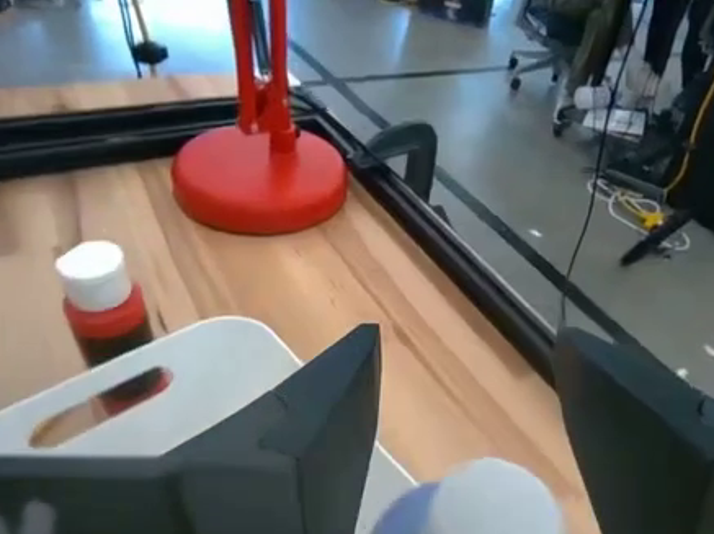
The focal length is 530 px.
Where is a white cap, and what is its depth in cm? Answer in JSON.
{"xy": [92, 265], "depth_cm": 23.5}
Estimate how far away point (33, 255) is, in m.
0.369
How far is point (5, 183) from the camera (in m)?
0.424
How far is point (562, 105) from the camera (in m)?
2.758
